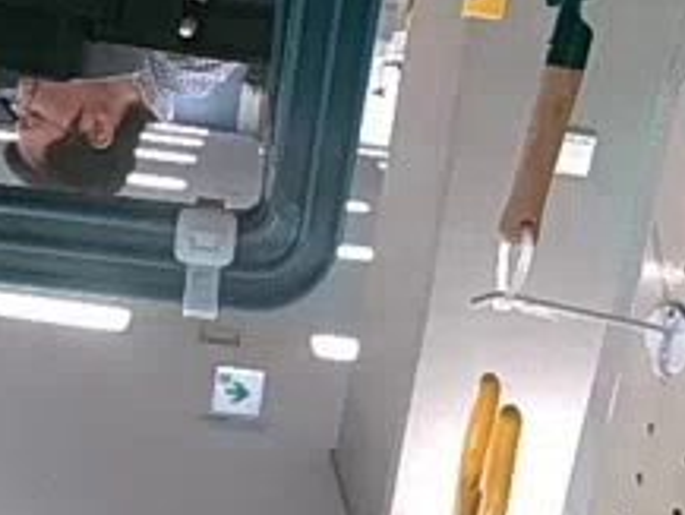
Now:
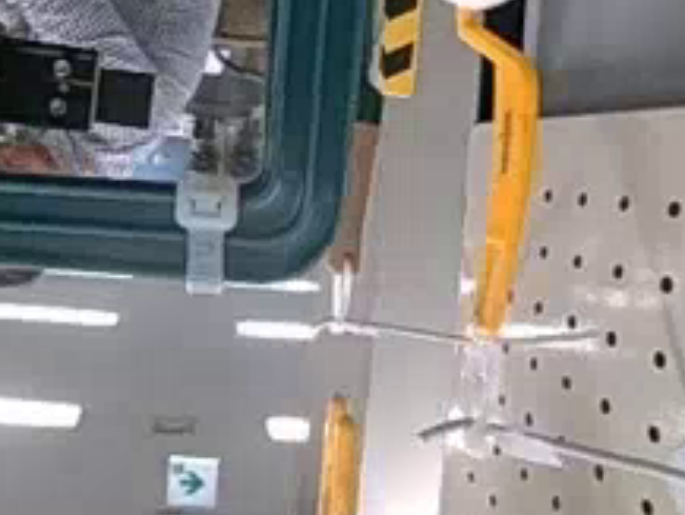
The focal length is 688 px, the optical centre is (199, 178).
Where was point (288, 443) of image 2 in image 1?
[336, 362]
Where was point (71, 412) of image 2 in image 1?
[119, 316]
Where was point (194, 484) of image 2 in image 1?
[239, 394]
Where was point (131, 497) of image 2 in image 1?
[175, 404]
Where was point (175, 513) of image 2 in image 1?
[218, 420]
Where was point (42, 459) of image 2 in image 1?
[93, 360]
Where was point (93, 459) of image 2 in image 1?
[142, 363]
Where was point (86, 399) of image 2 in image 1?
[137, 306]
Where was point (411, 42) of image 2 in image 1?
out of view
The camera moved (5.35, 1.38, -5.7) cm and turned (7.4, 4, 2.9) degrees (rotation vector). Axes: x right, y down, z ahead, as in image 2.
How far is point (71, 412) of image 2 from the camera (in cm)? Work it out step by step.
Same point in image 1: (119, 316)
Lens distortion: small
Corrected for the turn = (119, 316) rotated by (-7.4, -4, -2.9) degrees = (76, 419)
Parallax in y = 419 - 412 = 7 px, too small to triangulate
Depth by eye ≈ 341.4 cm
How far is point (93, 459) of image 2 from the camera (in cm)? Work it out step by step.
Same point in image 1: (142, 363)
Lens distortion: small
Corrected for the turn = (142, 363) rotated by (-7.4, -4, -2.9) degrees = (102, 468)
Parallax in x = 102 - 93 = 9 px, too small to triangulate
Depth by eye ≈ 328.6 cm
